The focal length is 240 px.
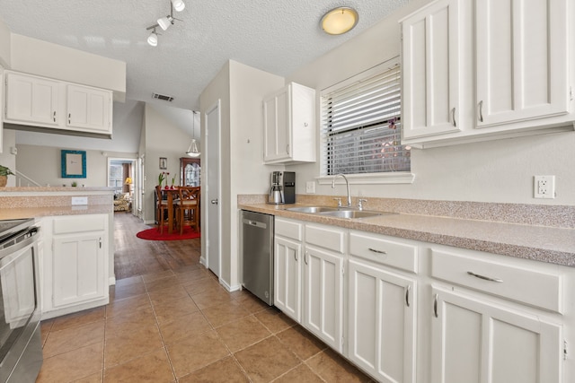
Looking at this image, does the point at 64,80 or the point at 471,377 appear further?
the point at 64,80

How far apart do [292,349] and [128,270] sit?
103 inches

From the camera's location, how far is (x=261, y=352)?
162 cm

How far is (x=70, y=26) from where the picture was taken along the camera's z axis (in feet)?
6.97

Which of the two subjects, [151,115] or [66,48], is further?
[151,115]

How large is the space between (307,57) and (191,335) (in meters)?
2.78

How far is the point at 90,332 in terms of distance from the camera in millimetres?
1844

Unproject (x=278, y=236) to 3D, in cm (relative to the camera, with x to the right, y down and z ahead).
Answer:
(-7, 37, 200)

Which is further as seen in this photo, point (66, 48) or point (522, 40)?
point (66, 48)

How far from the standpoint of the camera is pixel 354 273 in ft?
4.53

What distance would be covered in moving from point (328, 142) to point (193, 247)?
126 inches

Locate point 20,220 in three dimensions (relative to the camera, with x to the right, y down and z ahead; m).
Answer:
(-1.70, 0.18, 1.55)

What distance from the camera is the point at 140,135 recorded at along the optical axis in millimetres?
8156

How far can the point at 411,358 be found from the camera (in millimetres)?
1122

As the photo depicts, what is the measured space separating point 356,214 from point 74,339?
229cm

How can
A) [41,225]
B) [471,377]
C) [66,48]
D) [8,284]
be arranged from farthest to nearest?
[66,48] > [41,225] > [8,284] > [471,377]

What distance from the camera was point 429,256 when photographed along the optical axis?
1067 millimetres

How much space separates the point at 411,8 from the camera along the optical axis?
1.78m

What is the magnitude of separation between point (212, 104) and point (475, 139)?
109 inches

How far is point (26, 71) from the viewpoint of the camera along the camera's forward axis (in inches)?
91.2

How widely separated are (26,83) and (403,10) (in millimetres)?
3440

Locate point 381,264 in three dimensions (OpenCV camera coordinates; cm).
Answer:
(48, 37, 125)

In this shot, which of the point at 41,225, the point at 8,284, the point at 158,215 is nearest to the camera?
the point at 8,284
